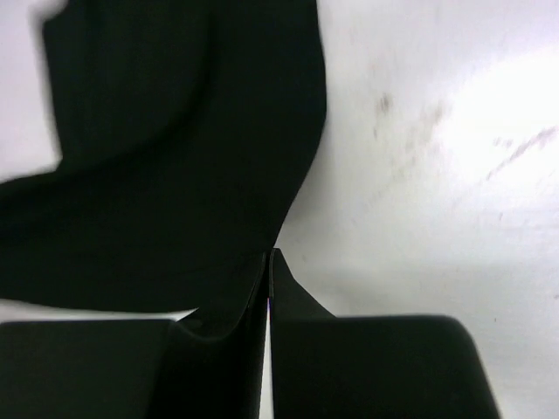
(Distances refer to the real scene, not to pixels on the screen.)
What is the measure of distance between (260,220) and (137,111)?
156 mm

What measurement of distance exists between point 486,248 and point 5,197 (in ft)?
1.252

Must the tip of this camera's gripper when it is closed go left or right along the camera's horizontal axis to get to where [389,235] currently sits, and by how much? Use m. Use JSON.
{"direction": "right", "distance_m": 0.073}

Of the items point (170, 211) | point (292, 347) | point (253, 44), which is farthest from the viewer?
point (170, 211)

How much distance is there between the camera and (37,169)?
16.57 inches

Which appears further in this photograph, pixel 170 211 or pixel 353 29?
pixel 170 211

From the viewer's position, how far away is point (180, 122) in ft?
0.924

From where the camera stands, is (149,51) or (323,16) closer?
(323,16)

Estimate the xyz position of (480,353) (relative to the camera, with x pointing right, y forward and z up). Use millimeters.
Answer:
(114, 193, -80)

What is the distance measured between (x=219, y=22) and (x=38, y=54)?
282mm

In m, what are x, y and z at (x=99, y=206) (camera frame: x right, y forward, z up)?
(-0.163, 0.307, 0.006)

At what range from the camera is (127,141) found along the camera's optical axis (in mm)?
303

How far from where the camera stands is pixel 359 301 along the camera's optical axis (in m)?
0.227

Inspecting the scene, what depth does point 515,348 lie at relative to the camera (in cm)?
18.5

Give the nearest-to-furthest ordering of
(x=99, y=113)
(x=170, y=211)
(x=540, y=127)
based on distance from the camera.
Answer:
(x=540, y=127) → (x=170, y=211) → (x=99, y=113)

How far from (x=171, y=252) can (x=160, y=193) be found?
0.052 m

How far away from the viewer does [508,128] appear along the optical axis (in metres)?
0.184

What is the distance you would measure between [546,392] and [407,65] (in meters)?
0.197

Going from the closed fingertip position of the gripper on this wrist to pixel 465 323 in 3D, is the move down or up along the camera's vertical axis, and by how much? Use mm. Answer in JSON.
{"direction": "down", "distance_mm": 45}

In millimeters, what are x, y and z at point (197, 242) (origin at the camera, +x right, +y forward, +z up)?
(-66, 272, -23)

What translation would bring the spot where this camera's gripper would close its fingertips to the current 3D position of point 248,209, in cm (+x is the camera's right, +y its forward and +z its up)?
(-1.9, 10.8, 2.1)

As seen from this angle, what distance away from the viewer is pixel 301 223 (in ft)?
0.806

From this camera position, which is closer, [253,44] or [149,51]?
[253,44]

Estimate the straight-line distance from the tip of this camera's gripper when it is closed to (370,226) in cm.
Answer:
9.7

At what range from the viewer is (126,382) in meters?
0.030

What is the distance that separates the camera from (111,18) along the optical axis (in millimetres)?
331

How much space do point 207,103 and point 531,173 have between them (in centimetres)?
22.2
